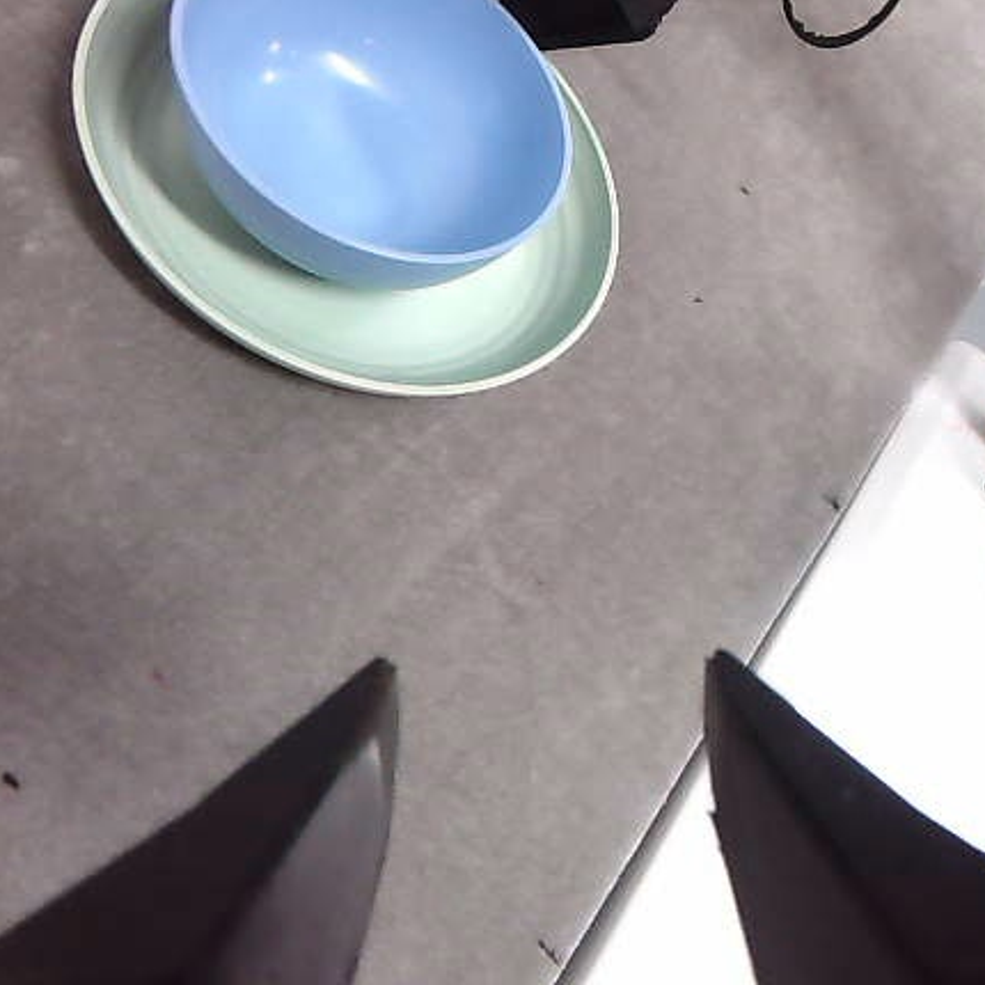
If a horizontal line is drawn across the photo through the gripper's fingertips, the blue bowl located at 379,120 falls above it.
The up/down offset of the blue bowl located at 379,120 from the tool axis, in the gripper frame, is 45 millimeters up.
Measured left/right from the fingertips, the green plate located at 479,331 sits 30 millimeters left.
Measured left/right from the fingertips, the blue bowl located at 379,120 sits 69 millimeters left.
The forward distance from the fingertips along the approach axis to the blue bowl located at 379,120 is 315 millimeters.
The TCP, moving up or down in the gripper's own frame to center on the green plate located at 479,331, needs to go 29 millimeters down.
